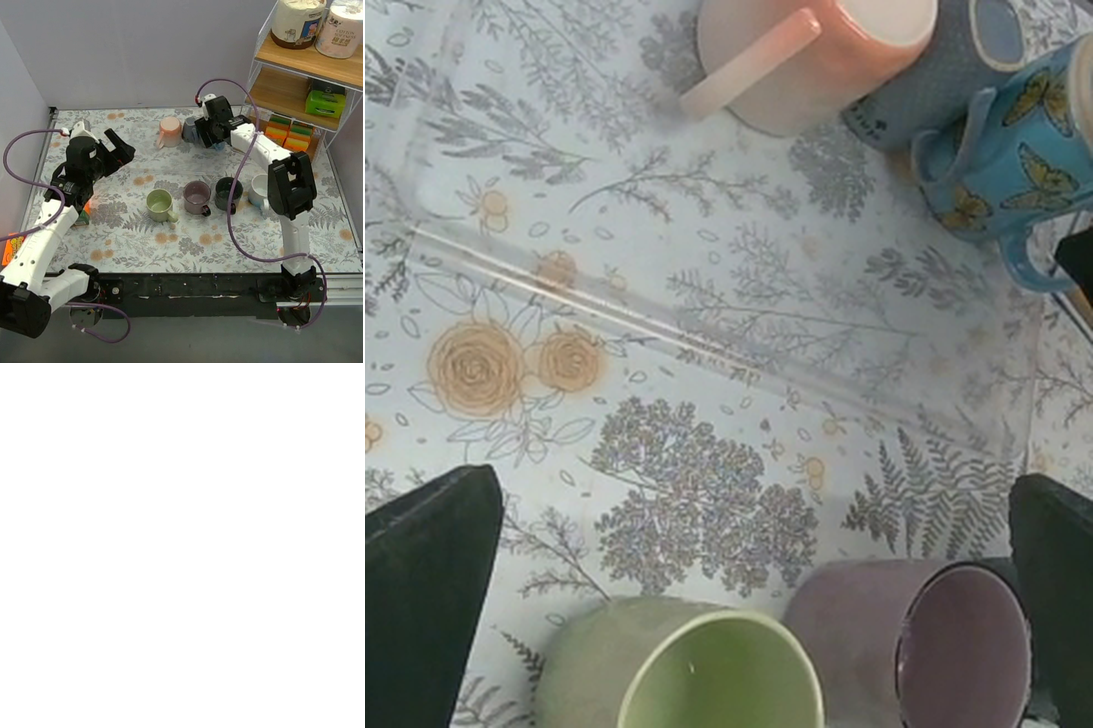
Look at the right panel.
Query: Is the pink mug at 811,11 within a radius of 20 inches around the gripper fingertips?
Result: yep
